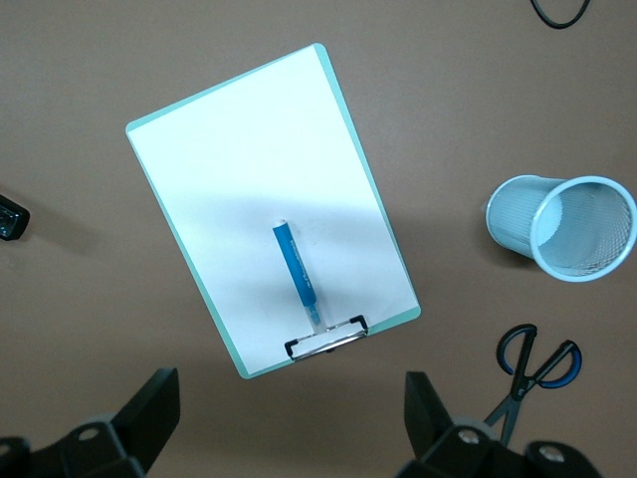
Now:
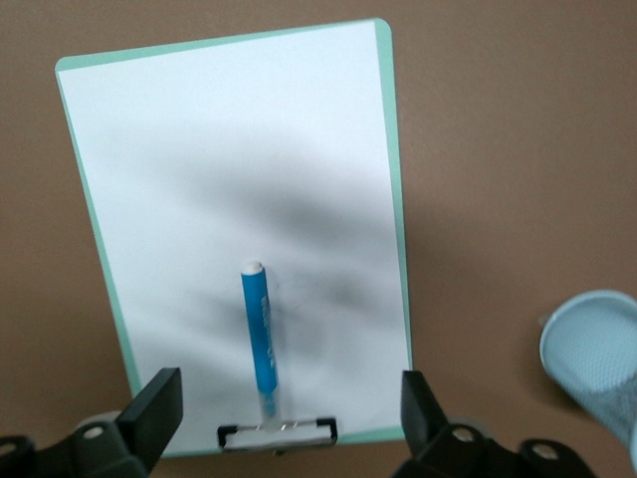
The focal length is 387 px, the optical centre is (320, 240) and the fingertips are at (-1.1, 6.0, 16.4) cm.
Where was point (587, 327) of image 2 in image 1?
[514, 203]
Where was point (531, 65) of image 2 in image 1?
[419, 42]
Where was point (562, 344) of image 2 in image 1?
[501, 220]
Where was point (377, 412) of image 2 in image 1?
[391, 303]
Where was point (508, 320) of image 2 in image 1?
[460, 214]
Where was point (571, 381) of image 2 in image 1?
[519, 243]
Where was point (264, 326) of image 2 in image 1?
[296, 259]
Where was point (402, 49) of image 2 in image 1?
[336, 57]
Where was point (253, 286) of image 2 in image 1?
[282, 233]
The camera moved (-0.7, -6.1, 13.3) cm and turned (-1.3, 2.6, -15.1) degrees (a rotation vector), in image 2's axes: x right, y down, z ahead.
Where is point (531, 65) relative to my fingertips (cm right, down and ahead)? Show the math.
In image 1: (419, 42)
Lens distortion: small
Corrected for the turn = (419, 42) rotated by (1.3, -2.6, 15.1) degrees = (451, 64)
Parallax in x = 451 - 531 = -80 px
Pixels from centre = 451 - 320 = 131 px
Depth = (focal length * move right - pixels from centre * move ahead) / parallax = (387 * (-0.7) - 131 * 13.3) / (-80) = (-270.9 - 1742.3) / (-80) = -2013.2 / (-80) = 25.2 cm
Right of the camera ~ 14.0 cm
Down from the camera ~ -11.6 cm
Offset = (right, down, depth) - fingertips = (14.0, -11.6, 25.2) - (-1.1, 6.0, 16.4) = (15.1, -17.6, 8.8) cm
Would closing now pinch that exact spot? no
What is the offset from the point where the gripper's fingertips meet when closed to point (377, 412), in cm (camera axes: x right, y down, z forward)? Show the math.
In image 1: (391, 303)
Lens distortion: small
Corrected for the turn = (391, 303) rotated by (1.3, -2.6, 15.1) degrees = (355, 308)
Parallax in y = 308 - 412 = -104 px
Pixels from centre = 308 - 240 = 68 px
Depth = (focal length * move down - pixels from centre * move ahead) / parallax = (387 * (-6.1) - 68 * 13.3) / (-104) = (-2360.7 - 904.4) / (-104) = -3265.1 / (-104) = 31.4 cm
Right of the camera = (x - centre x) * depth / focal length = (377 - 320) * 31.4 / 387 = 4.6 cm
Down from the camera = (y - centre y) * depth / focal length = (412 - 240) * 31.4 / 387 = 14.0 cm
Offset = (right, down, depth) - fingertips = (4.6, 14.0, 31.4) - (-1.1, 6.0, 16.4) = (5.7, 8.0, 15.0) cm
Would closing now pinch that exact spot? no
